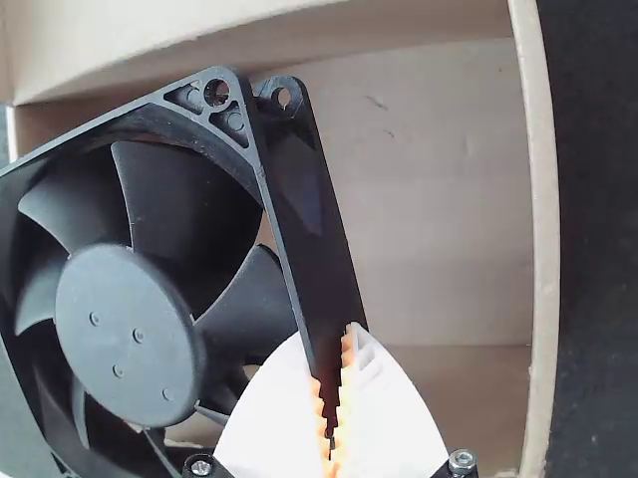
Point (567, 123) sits 18.2 cm from the camera.
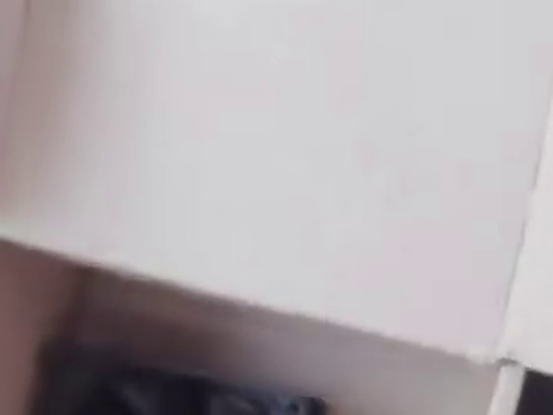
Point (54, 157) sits 29.4 cm from the camera.
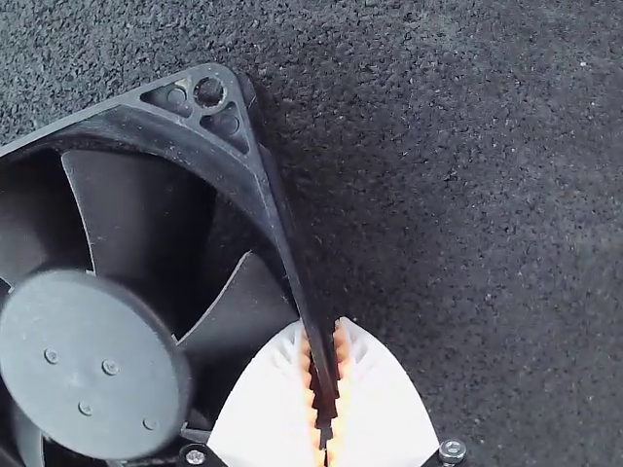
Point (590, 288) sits 12.5 cm from the camera.
